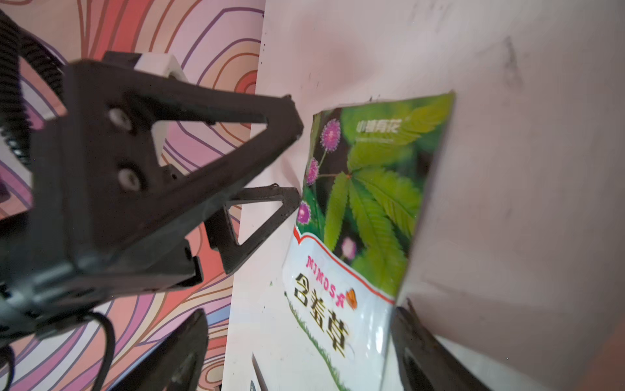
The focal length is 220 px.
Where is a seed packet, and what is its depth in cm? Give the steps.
Pixel: (374, 143)
Endpoints: (320, 354), (385, 101)
Size in pixels = √((385 - 320)² + (354 - 101)²) = 261 px
True size ≈ 15.4 cm
Depth = focal length · true size / size in pixels = 220 · 15.4 / 261 = 13.0 cm
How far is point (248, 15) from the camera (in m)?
0.356
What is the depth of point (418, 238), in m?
0.094
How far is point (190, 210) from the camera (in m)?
0.076
